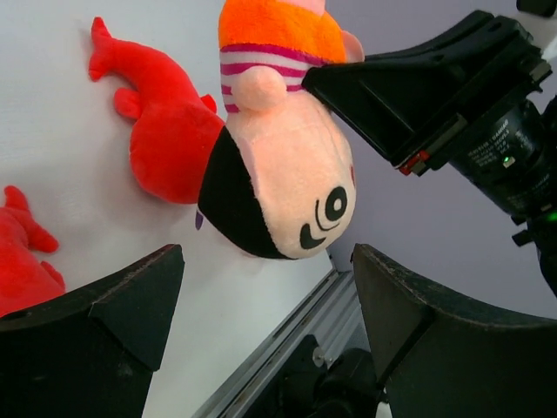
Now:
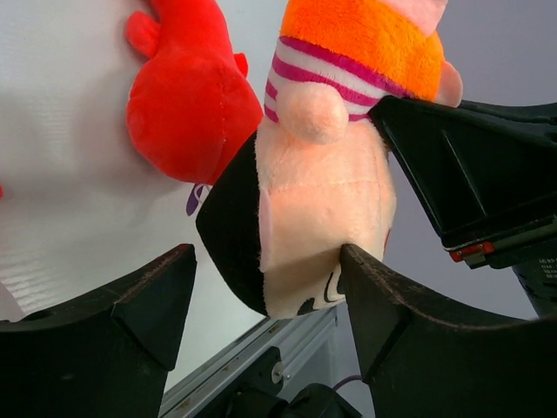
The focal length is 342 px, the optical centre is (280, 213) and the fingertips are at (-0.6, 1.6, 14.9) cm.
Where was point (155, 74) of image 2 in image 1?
[144, 129]
